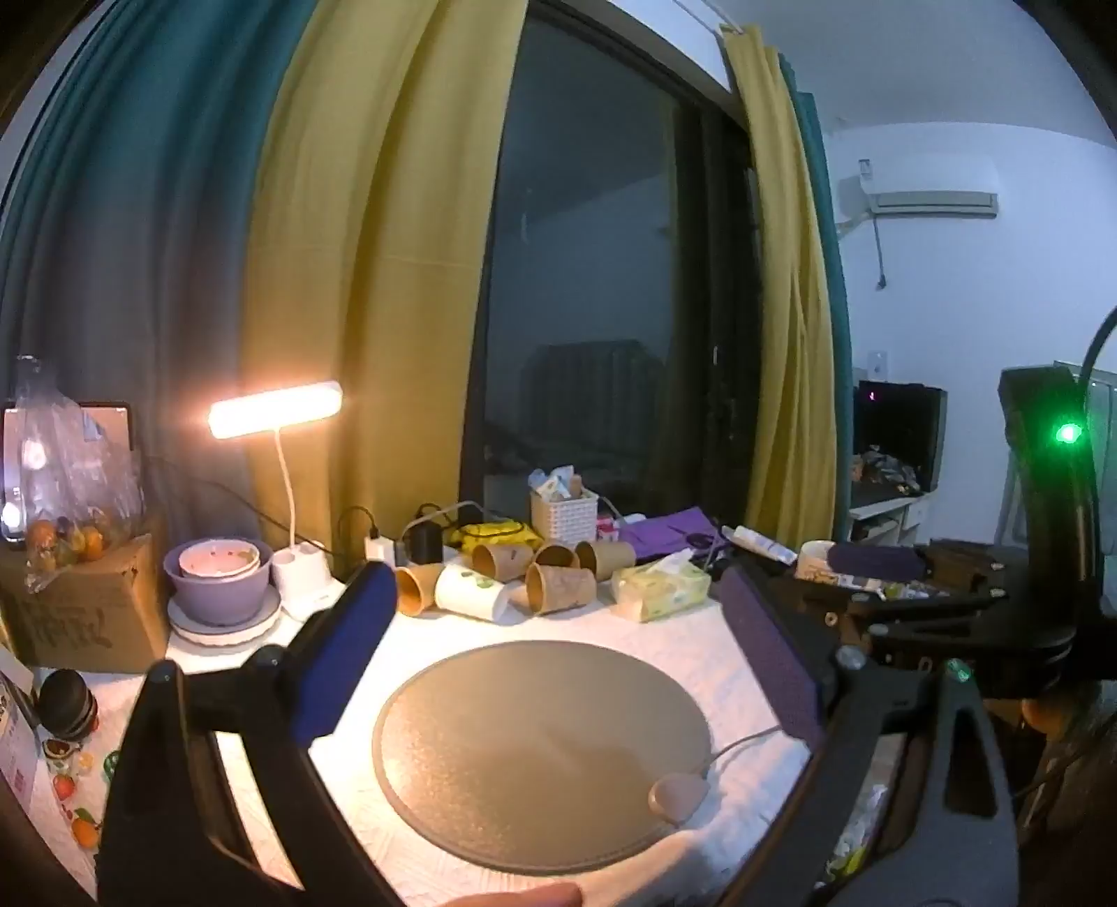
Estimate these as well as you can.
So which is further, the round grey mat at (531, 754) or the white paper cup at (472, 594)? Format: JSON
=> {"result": "white paper cup"}
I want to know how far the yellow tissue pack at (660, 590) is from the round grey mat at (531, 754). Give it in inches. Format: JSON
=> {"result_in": 11.8}
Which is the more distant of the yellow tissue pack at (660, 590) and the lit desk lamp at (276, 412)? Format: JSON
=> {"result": "yellow tissue pack"}
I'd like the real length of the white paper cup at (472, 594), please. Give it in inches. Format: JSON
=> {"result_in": 3.9}
